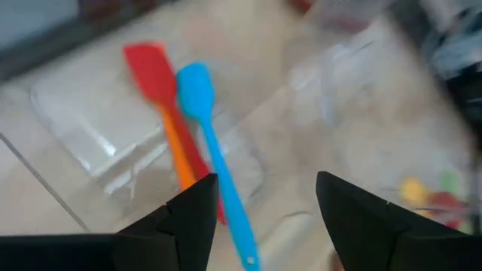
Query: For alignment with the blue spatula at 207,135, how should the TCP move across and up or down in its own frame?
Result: 44 mm left, 20 mm down
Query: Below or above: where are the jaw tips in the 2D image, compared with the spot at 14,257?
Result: above
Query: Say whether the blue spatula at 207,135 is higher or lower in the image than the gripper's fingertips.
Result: higher
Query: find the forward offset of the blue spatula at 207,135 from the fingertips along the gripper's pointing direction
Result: 117 mm
